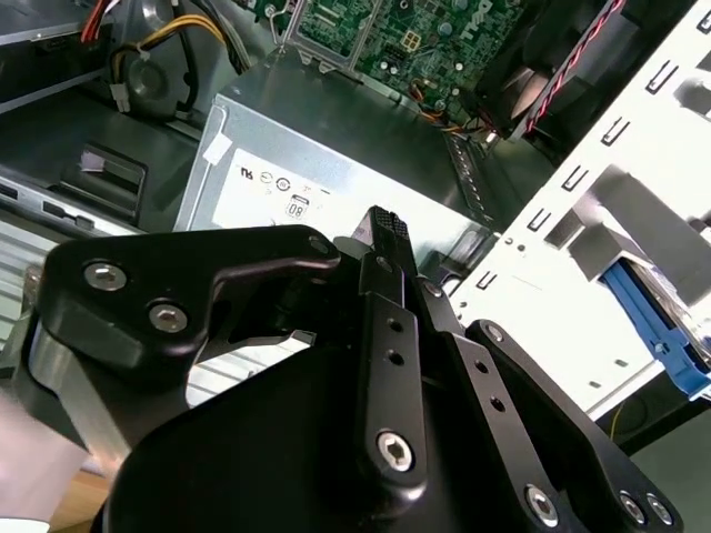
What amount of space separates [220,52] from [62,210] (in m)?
0.17

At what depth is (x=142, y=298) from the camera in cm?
7.2

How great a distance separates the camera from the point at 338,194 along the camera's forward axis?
0.675 feet

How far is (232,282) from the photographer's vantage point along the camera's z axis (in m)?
0.09

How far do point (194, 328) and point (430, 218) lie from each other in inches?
6.07

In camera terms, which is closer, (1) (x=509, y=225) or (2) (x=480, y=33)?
(1) (x=509, y=225)

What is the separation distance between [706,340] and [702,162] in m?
0.14

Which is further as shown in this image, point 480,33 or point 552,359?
point 552,359

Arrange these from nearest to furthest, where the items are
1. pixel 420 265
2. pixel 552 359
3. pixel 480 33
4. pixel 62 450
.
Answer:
pixel 420 265, pixel 480 33, pixel 62 450, pixel 552 359

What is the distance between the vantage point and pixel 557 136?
0.597 feet

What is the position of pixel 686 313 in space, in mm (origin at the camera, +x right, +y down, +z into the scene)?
(238, 35, 311)

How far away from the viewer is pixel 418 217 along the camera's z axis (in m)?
0.21

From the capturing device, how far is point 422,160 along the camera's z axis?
0.24 m

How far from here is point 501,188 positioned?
250 mm

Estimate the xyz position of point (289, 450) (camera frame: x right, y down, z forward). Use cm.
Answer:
(-1.0, 2.8, 6.6)

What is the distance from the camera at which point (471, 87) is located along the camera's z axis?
305mm

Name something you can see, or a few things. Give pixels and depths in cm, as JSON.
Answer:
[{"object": "blue rail", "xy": [662, 334], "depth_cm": 29.0}]

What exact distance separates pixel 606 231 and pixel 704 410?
1.79m
